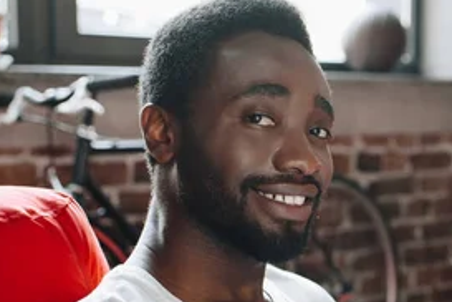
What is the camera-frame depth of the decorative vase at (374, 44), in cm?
338.1
